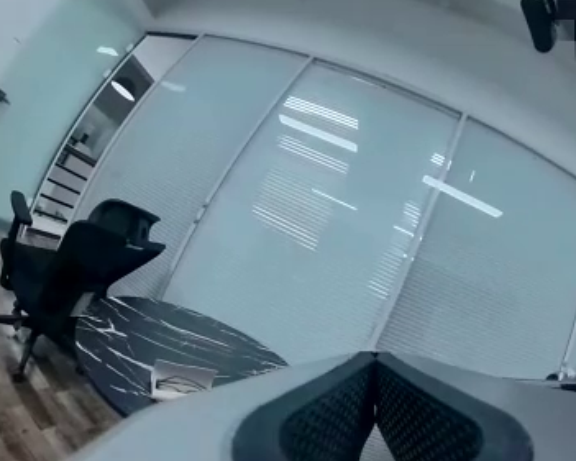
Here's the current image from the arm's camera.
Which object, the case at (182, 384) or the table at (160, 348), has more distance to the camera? The table
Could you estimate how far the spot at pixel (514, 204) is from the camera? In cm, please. 99.0 centimetres
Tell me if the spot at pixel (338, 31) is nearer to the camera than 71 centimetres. No
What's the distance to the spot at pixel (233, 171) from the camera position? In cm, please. 144.4 centimetres
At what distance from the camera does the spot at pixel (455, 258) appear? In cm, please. 102.2 centimetres
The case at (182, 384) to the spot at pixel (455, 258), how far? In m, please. 1.197 metres
